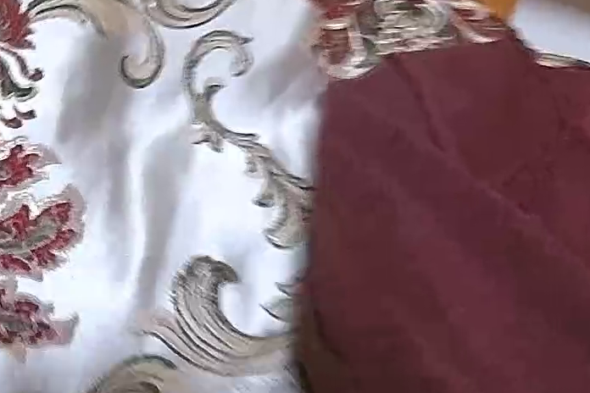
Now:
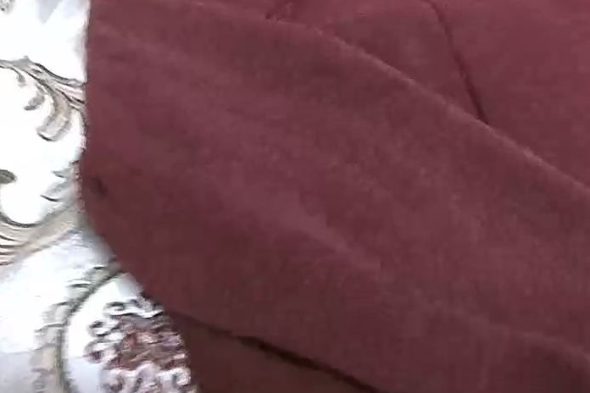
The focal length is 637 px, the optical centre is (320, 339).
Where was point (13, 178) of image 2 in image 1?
[236, 278]
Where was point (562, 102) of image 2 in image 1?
out of view
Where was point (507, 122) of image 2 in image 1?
out of view
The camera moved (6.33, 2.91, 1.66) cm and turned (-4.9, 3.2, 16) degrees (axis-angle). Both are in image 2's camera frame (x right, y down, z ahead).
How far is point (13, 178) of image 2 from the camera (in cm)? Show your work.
Same point in image 1: (236, 278)
Lens distortion: too large to triangulate
Estimated depth ≈ 21.2 cm
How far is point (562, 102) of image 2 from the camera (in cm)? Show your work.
Same point in image 1: out of view, so can't triangulate
Estimated depth ≈ 23.3 cm
